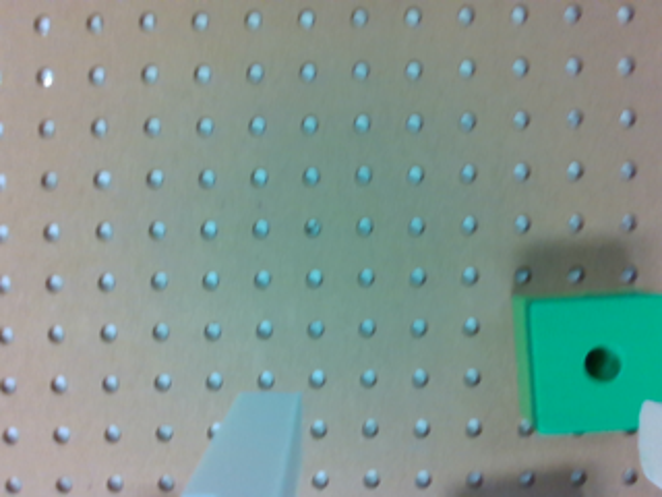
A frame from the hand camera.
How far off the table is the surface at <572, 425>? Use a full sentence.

Relative to the table, the height of the surface at <572, 425> is 1.2 in.

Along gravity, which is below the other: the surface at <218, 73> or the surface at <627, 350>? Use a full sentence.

Of the surface at <218, 73> and the surface at <627, 350>, the surface at <218, 73> is lower.

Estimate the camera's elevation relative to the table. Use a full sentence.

The lens's height over the table is 12.2 in.

